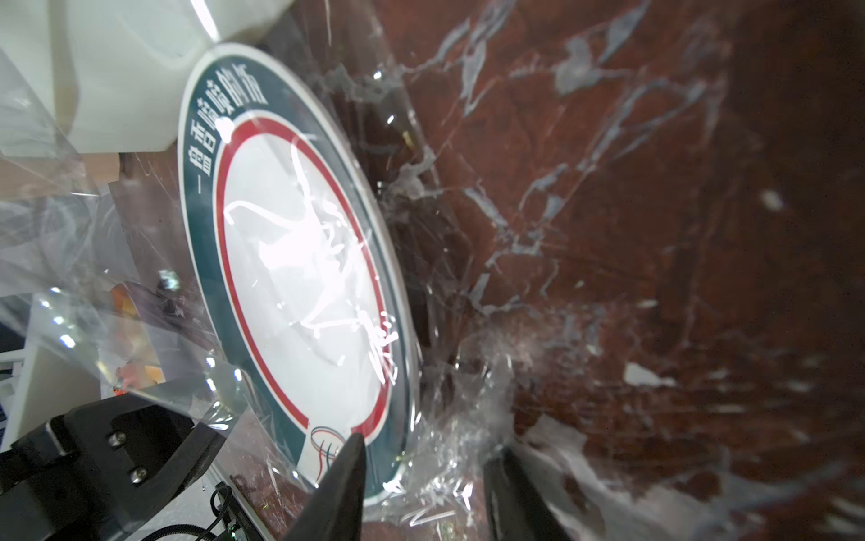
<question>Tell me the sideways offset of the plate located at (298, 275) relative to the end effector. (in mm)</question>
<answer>Left by 56 mm</answer>
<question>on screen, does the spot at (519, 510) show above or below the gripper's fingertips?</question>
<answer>Below</answer>
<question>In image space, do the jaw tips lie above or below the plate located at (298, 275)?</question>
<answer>Below</answer>
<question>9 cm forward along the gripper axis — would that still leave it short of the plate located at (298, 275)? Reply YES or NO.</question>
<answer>NO</answer>
